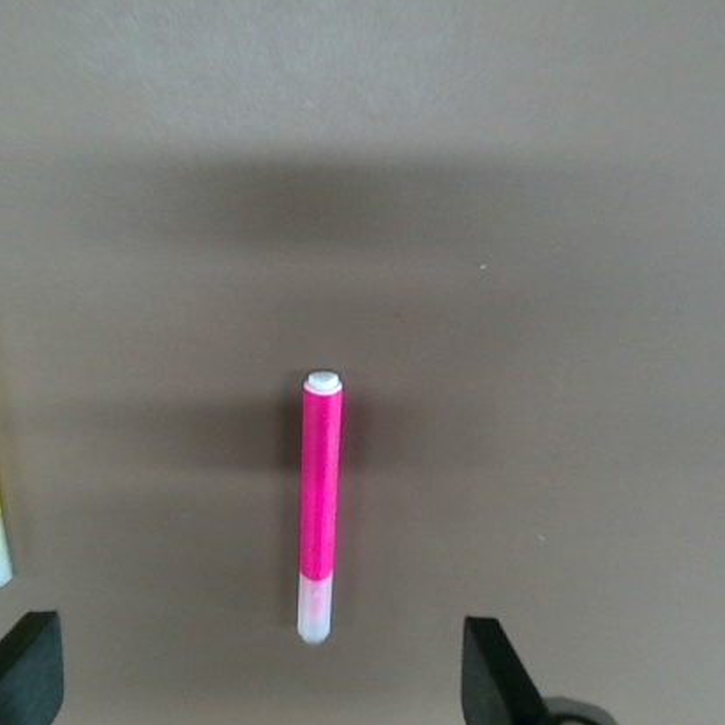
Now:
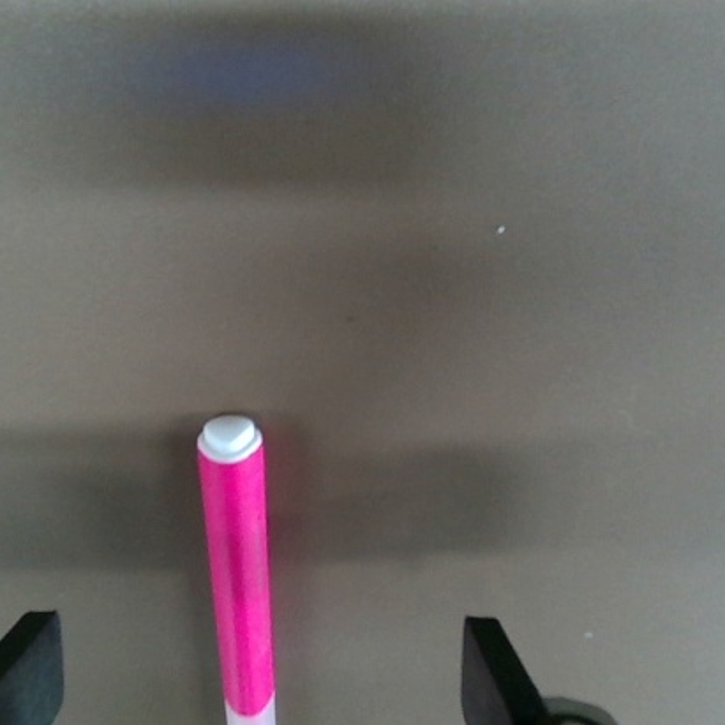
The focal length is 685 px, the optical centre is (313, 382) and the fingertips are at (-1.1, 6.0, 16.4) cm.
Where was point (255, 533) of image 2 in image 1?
[334, 445]
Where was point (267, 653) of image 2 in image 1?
[332, 537]
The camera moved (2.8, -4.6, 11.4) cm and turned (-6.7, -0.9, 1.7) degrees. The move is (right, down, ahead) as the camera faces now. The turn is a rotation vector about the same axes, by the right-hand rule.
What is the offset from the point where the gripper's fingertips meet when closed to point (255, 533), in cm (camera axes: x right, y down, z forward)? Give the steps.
Match in image 1: (334, 445)
Lens distortion: small
With the camera's turn undone = (334, 445) rotated by (6.7, 0.9, -1.7) degrees = (345, 364)
Parallax in y = 364 - 533 = -169 px
Pixels from centre = 364 - 382 = -18 px
Depth = (focal length * move down - pixels from centre * move ahead) / parallax = (685 * (-4.6) - (-18) * 11.4) / (-169) = (-3151 - (-205.2)) / (-169) = -2945.8 / (-169) = 17.4 cm
Right of the camera = (x - centre x) * depth / focal length = (255 - 313) * 17.4 / 685 = -1.5 cm
Down from the camera = (y - centre y) * depth / focal length = (533 - 382) * 17.4 / 685 = 3.8 cm
Offset = (right, down, depth) - fingertips = (-1.5, 3.8, 17.4) - (-1.1, 6.0, 16.4) = (-0.4, -2.2, 1.0) cm
Would the fingertips close on that exact spot? no
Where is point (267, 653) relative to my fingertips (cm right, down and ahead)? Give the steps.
Match in image 1: (332, 537)
Lens distortion: small
With the camera's turn undone = (332, 537) rotated by (6.7, 0.9, -1.7) degrees = (346, 454)
Parallax in y = 454 - 653 = -199 px
Pixels from centre = 454 - 382 = 72 px
Depth = (focal length * move down - pixels from centre * move ahead) / parallax = (685 * (-4.6) - 72 * 11.4) / (-199) = (-3151 - 820.8) / (-199) = -3971.8 / (-199) = 20.0 cm
Right of the camera = (x - centre x) * depth / focal length = (267 - 313) * 20.0 / 685 = -1.3 cm
Down from the camera = (y - centre y) * depth / focal length = (653 - 382) * 20.0 / 685 = 7.9 cm
Offset = (right, down, depth) - fingertips = (-1.3, 7.9, 20.0) - (-1.1, 6.0, 16.4) = (-0.2, 1.9, 3.6) cm
Would the fingertips close on that exact spot? no
